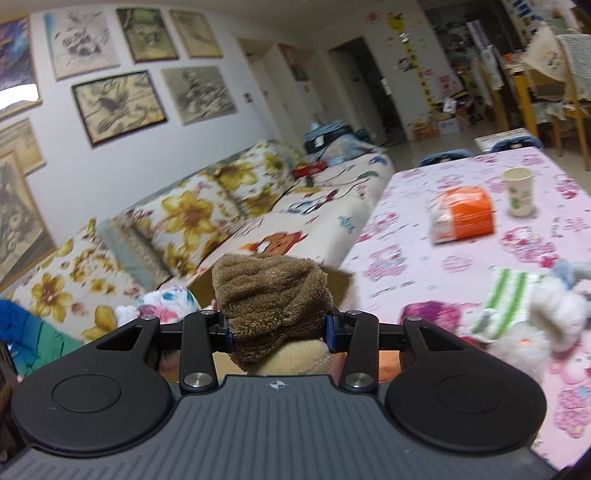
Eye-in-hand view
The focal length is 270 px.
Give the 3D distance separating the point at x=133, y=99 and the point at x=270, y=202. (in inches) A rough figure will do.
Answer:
about 40 inches
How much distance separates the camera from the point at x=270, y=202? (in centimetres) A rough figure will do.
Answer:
about 149 centimetres
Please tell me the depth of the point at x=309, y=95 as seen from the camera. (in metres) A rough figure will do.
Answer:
about 2.78 metres
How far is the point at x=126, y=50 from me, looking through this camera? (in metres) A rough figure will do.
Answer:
about 1.21 metres
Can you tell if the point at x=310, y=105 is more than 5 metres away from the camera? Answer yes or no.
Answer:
no
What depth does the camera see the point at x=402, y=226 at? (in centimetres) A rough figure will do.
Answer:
about 51 centimetres
